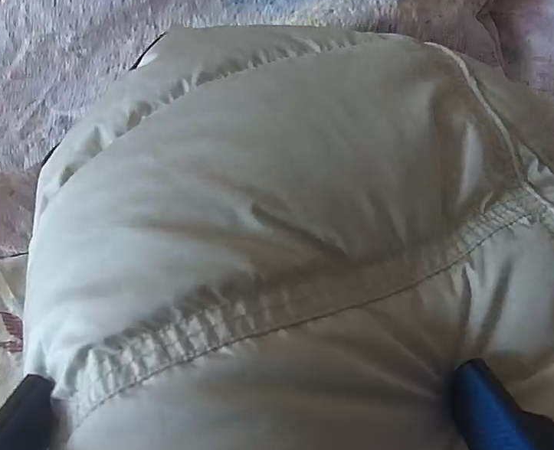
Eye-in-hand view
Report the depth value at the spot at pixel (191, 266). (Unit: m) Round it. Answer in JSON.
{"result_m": 0.10}
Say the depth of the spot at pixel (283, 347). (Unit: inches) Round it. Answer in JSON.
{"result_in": 4}
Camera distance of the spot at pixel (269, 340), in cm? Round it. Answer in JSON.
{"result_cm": 9}
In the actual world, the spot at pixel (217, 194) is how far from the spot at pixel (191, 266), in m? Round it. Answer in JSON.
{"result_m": 0.02}
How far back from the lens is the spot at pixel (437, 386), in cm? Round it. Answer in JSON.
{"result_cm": 11}
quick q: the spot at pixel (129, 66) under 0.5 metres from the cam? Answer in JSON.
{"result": true}
